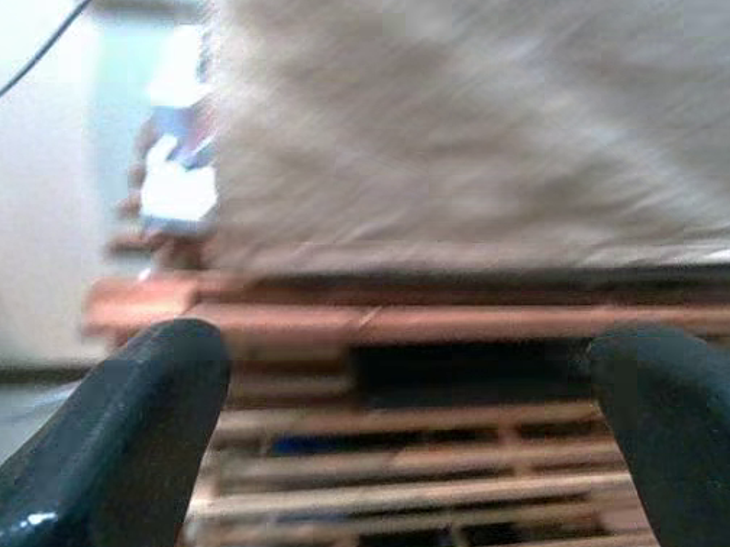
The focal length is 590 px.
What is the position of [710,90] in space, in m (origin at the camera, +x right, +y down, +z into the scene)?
(0.184, -0.097, 0.314)

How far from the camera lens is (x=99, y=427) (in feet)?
0.21

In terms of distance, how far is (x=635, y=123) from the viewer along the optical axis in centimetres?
31.4

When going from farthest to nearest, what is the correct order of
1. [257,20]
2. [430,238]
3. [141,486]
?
[430,238] > [257,20] > [141,486]

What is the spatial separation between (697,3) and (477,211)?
0.465ft

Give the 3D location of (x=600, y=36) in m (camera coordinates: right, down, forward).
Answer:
(0.111, -0.111, 0.279)

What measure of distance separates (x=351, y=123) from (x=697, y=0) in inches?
6.80

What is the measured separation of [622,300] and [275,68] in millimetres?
266

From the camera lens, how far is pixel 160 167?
344mm

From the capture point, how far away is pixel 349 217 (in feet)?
1.05

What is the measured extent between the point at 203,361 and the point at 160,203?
278 mm

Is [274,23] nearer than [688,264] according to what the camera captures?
Yes

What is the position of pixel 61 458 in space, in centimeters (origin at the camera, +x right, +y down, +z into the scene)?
(-3.2, 1.9, 6.1)

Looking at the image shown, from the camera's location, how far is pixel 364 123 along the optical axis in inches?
11.32

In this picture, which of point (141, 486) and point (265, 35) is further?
point (265, 35)

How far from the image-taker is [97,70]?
68.7 centimetres

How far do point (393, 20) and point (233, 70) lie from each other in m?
0.07

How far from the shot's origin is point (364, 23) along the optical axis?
0.851 feet

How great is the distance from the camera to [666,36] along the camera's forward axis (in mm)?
287

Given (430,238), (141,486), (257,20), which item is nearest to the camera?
(141,486)

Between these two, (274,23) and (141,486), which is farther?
(274,23)

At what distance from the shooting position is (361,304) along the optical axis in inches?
13.93

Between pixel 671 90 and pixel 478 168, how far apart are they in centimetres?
10.7
